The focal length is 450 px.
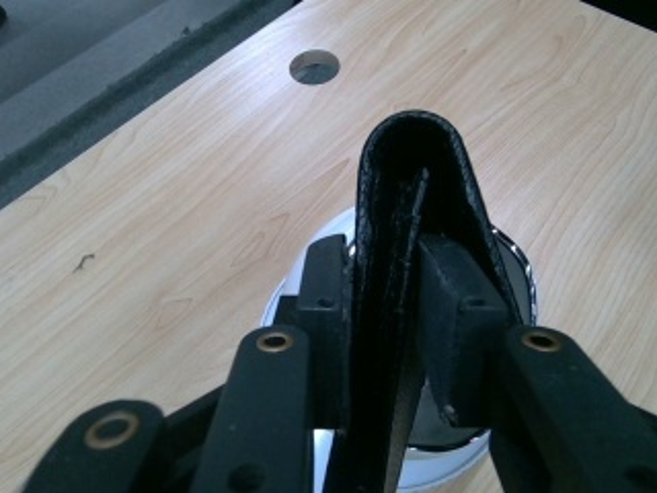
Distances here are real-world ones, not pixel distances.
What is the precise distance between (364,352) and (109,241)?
1.032 feet

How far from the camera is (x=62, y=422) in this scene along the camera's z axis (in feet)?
0.960

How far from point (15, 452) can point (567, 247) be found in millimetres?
401

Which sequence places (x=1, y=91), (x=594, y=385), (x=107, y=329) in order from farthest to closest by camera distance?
(x=1, y=91) > (x=107, y=329) > (x=594, y=385)

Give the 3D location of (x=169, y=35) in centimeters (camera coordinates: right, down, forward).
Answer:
(-49.0, -64.9, 137.5)

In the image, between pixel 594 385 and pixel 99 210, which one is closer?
pixel 594 385

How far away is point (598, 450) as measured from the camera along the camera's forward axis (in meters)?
0.049

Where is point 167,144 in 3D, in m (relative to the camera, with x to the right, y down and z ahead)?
(-0.143, -0.090, 0.397)

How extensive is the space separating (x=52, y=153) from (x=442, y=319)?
1.363m

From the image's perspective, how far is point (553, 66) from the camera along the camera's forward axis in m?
0.412

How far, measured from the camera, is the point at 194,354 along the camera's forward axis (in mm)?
308

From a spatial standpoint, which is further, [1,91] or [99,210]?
[1,91]

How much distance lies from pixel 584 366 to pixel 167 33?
1576mm

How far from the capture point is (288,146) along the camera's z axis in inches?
15.23

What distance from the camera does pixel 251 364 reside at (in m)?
0.067

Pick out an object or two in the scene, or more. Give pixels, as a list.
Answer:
- black wallet [415,190]

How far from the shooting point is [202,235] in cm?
35.2

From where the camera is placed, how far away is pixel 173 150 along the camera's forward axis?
1.291 feet
